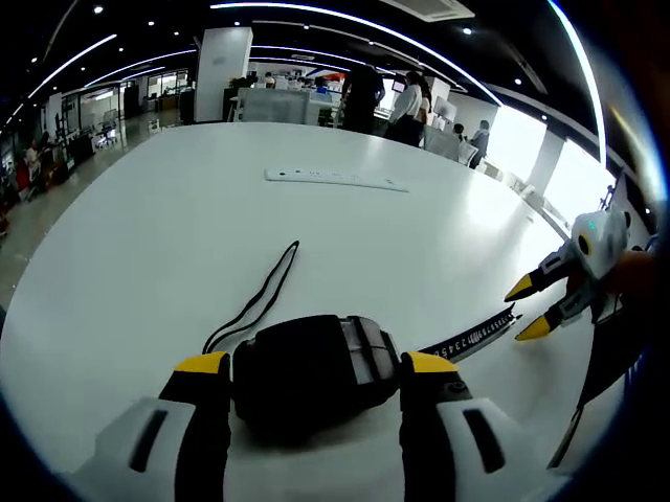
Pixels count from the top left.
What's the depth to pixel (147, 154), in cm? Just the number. 40.8
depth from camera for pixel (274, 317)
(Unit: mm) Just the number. 167
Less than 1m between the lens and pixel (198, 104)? no
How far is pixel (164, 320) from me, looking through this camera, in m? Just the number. 0.141
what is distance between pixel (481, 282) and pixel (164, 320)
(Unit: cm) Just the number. 35.5
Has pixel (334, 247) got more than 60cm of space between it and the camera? no
